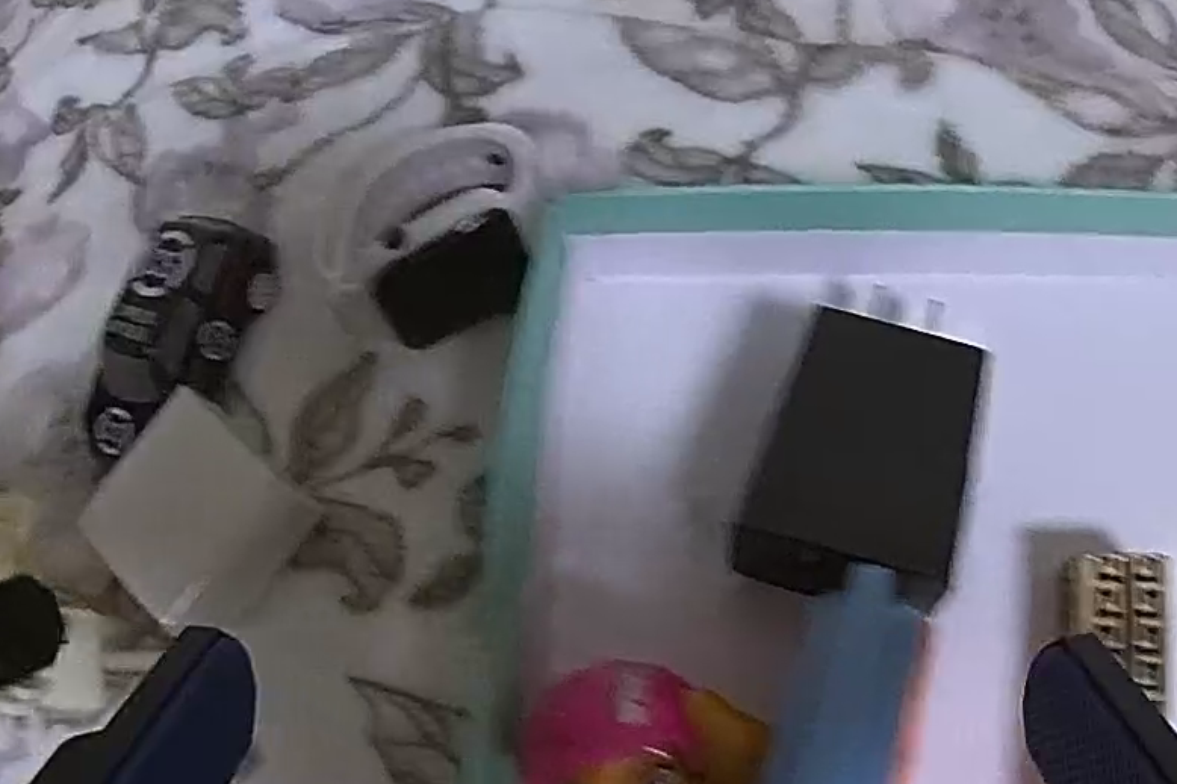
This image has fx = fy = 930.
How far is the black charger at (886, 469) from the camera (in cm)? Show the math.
Real size ≈ 3.8 cm
Edge pixels: (768, 437), (966, 491)
Size in the image = √((966 - 768)² + (491 - 437)²) = 205 px
Distance = focal length × real size / size in the image = 930 × 3.8 / 205 = 17.2 cm
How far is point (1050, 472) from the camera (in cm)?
18.6
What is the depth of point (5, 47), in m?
0.31
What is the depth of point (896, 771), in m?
0.12
